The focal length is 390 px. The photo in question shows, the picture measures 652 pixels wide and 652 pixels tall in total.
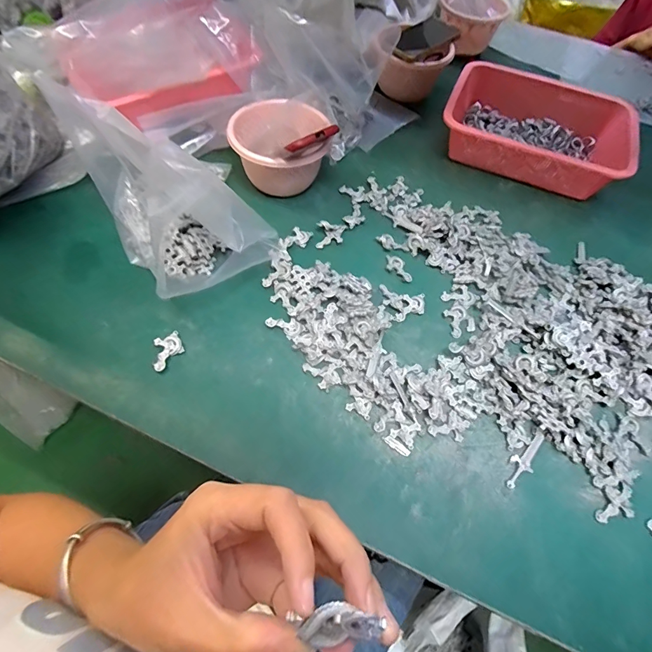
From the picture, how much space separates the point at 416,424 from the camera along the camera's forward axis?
17.24 inches

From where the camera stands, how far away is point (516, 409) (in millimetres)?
452

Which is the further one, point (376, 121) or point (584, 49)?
point (584, 49)

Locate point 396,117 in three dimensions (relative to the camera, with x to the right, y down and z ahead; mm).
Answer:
(137, -406, 771)

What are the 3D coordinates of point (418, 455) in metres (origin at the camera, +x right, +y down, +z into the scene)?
(0.101, 0.142, 0.430)

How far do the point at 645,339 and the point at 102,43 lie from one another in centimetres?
81.8

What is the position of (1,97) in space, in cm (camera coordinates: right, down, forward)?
(-43.9, -30.9, 53.4)

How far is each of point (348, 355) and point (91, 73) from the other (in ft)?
1.801

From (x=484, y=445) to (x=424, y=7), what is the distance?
3.168 ft

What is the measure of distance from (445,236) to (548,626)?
0.457 metres

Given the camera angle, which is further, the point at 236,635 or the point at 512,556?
the point at 512,556

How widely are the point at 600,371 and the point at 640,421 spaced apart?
0.075 meters

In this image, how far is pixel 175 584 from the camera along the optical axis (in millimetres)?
167

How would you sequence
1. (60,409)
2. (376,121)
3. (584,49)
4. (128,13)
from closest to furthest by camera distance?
1. (128,13)
2. (376,121)
3. (584,49)
4. (60,409)

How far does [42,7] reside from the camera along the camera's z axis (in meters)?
0.758

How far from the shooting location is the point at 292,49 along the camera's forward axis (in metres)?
0.598

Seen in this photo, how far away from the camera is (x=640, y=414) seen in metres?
0.468

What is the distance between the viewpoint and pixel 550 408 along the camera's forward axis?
44.7 cm

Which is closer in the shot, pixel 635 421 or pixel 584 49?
pixel 635 421

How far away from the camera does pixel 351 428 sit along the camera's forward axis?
441 mm

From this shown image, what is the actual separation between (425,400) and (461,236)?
25.7 centimetres

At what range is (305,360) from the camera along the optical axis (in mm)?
480

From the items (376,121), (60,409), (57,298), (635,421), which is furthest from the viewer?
(60,409)
